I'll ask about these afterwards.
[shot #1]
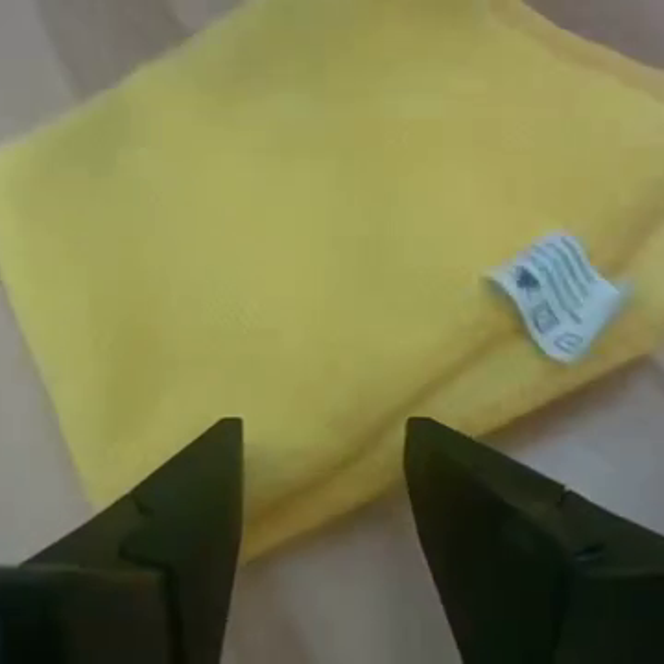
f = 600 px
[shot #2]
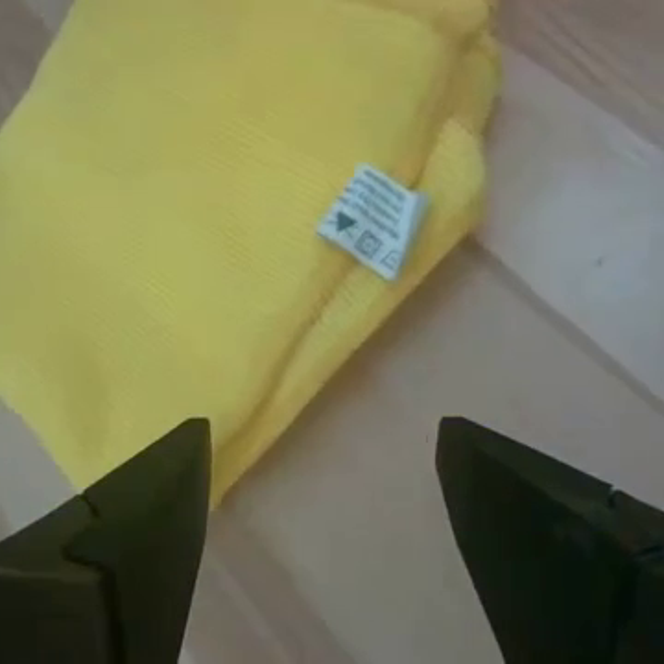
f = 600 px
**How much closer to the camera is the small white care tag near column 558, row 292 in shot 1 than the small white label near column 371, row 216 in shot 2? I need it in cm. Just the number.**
2.2

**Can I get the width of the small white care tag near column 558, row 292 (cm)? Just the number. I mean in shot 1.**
2.4

